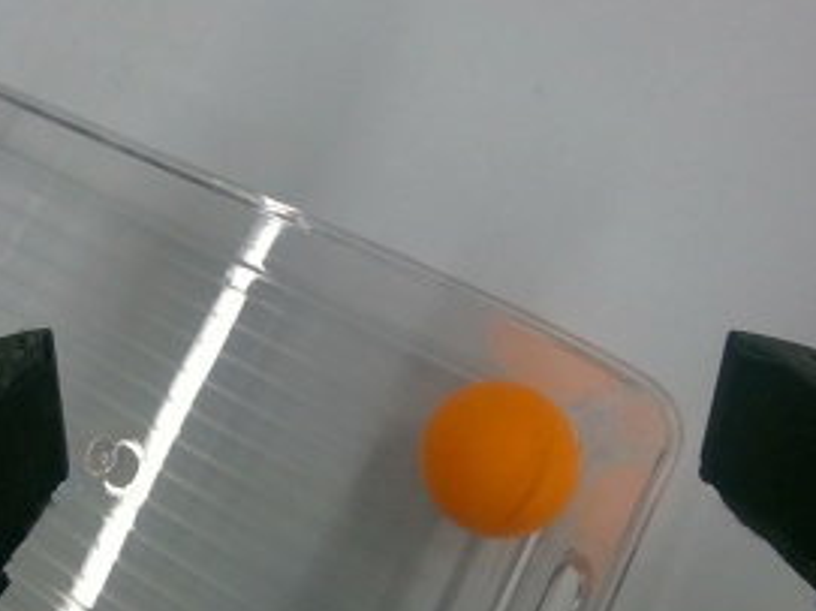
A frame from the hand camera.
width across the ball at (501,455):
3.9cm
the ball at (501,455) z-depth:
15.7cm
